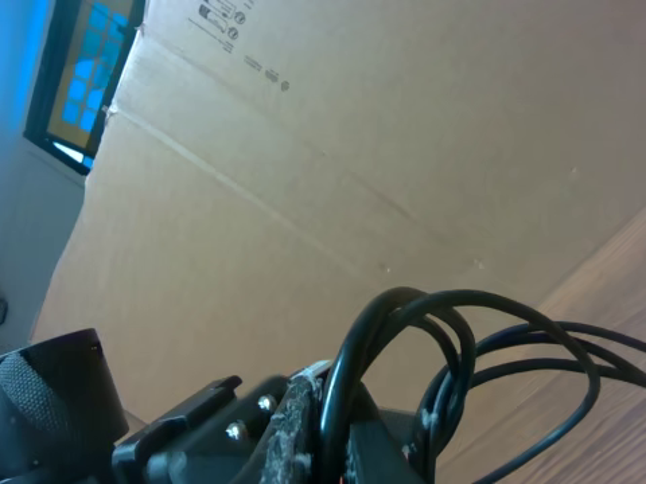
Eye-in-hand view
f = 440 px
how far is the spot at (481, 319) from the spot at (516, 123) in real life
In millimetres, please. Number only.

315

How far away from the viewer does the spot at (541, 203) sit in millimetres? Number only.

617

What's the camera depth reading for the spot at (296, 86) in millimetres? Number only.

641

the depth at the spot at (481, 319) in millimetres? Number only.

706

In terms of distance to the camera, which is greater: the spot at (279, 81) or the spot at (47, 162)?

spot at (47, 162)

how far away is the spot at (516, 123) from the camera in this shot
In millimetres, please. Number only.

584

Can you tell how far the spot at (530, 429) is from the camera in millimetres? Number only.

530

